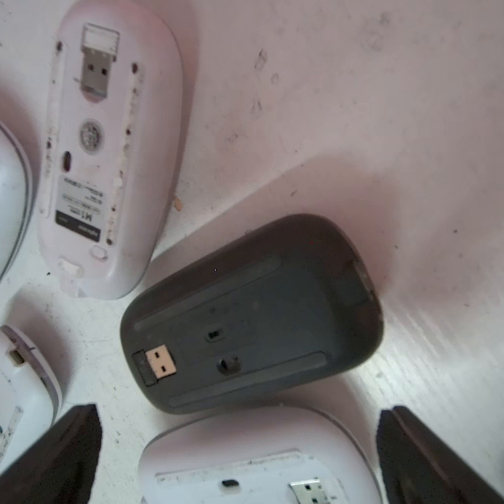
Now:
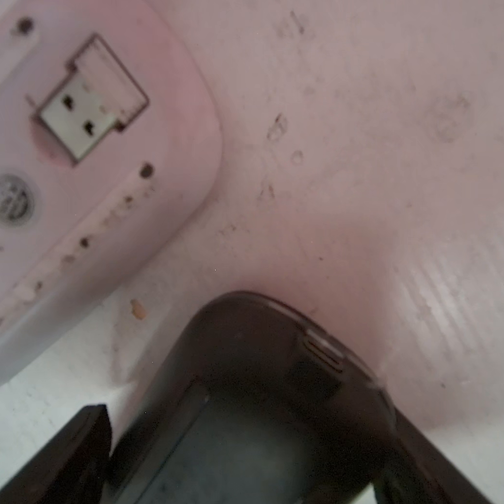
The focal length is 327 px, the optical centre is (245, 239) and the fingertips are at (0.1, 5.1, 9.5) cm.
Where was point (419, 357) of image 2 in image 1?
[375, 224]
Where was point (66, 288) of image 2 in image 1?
[134, 168]
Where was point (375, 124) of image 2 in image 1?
[325, 46]
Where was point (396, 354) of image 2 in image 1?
[358, 222]
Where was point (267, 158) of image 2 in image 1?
[255, 82]
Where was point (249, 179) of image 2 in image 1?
[245, 98]
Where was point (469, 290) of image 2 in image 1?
[406, 164]
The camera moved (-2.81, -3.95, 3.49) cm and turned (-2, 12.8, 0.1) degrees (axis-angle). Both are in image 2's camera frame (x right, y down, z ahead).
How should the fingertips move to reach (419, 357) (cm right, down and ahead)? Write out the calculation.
Same point in image 1: (375, 224)
Lens distortion: small
Without the rotation = (375, 224) rotated by (2, -12.8, -0.1) degrees = (296, 214)
Parallax in y = 214 - 357 = -143 px
Pixels from centre = 214 - 239 = -25 px
Depth = (focal length · move down - pixels from centre · move ahead) / parallax = (327 · (-3.95) - (-25) · 3.49) / (-143) = (-1291.65 - (-87.25)) / (-143) = -1204.4 / (-143) = 8.4 cm
Right of the camera ≈ 4.5 cm
Down from the camera ≈ 2.8 cm
From the fingertips = (right, down, depth) - fingertips = (4.5, 2.8, 8.4) - (0.1, 5.1, 9.5) = (4.4, -2.3, -1.1) cm
If I closed now, would that point be between the fingertips? no
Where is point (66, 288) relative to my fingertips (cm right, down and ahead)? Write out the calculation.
Same point in image 1: (134, 168)
Lens distortion: small, but non-square pixels can throw off triangulation
Estimated depth ≈ 7.7 cm
Right of the camera = (x - centre x) · depth / focal length = (66 - 245) · 7.7 / 327 = -4.2 cm
Down from the camera = (y - centre y) · depth / focal length = (288 - 239) · 7.7 / 327 = 1.2 cm
From the fingertips = (right, down, depth) - fingertips = (-4.2, 1.2, 7.7) - (0.1, 5.1, 9.5) = (-4.3, -3.9, -1.8) cm
If I closed now, would that point be between the fingertips? no
